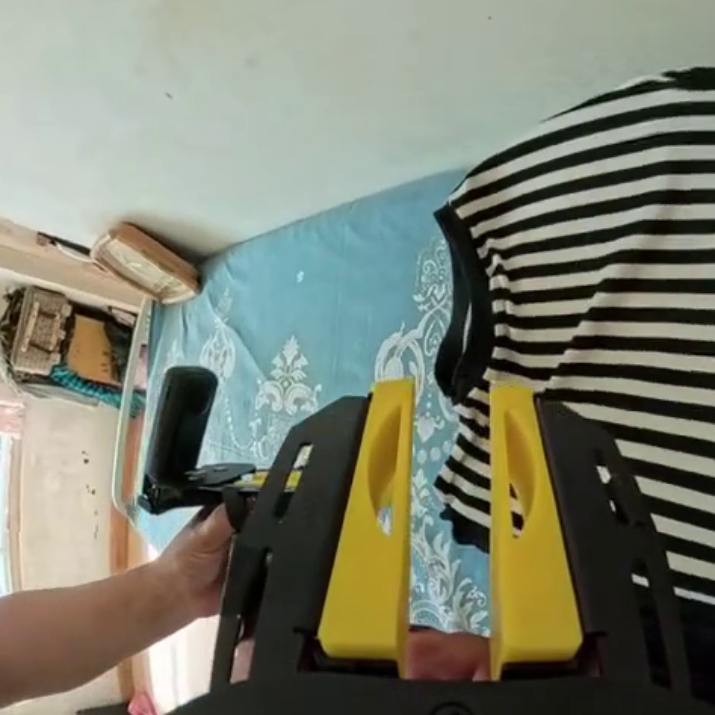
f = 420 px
Question: what is distance of the surface at column 185, row 294 to the camera
[m]
Answer: Roughly 1.693 metres from the viewpoint.

Question: Which of these is closer to the viewer: the surface at column 153, row 188 or the surface at column 632, row 287?
Answer: Going with the surface at column 632, row 287.

Question: What's the distance from my viewpoint to the surface at column 68, row 428? [m]
Answer: Estimated at 2.959 metres.

Question: the depth at the surface at column 702, row 351? [m]
Answer: Somewhere near 0.223 metres.

Question: Can you tell me which is farther away, the surface at column 300, row 70 or the surface at column 696, row 88?
Answer: The surface at column 300, row 70 is further away.

